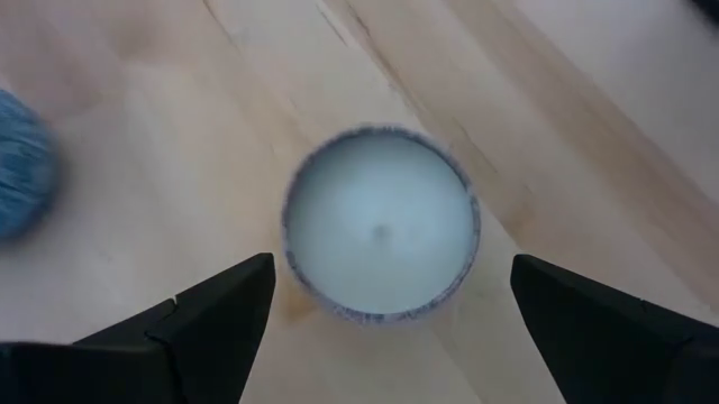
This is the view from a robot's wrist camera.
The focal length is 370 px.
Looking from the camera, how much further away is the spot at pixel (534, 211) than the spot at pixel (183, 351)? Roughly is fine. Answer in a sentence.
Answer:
Relative to the camera, the spot at pixel (534, 211) is deeper than the spot at pixel (183, 351) by 103 mm.
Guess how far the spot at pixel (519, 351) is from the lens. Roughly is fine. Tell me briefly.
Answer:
The depth of the spot at pixel (519, 351) is 149 mm.
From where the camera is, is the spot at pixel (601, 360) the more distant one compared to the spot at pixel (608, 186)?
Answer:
No
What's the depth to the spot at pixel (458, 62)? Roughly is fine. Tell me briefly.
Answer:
The spot at pixel (458, 62) sits 180 mm from the camera.
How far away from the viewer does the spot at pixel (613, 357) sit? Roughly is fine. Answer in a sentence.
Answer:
Seen from the camera, the spot at pixel (613, 357) lies at a depth of 70 mm.
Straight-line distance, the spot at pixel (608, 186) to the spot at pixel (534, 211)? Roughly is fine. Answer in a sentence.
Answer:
Measured point to point, the spot at pixel (608, 186) and the spot at pixel (534, 211) are 39 mm apart.
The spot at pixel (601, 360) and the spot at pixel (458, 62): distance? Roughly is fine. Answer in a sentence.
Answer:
The real-world distance between the spot at pixel (601, 360) and the spot at pixel (458, 62) is approximately 149 mm.
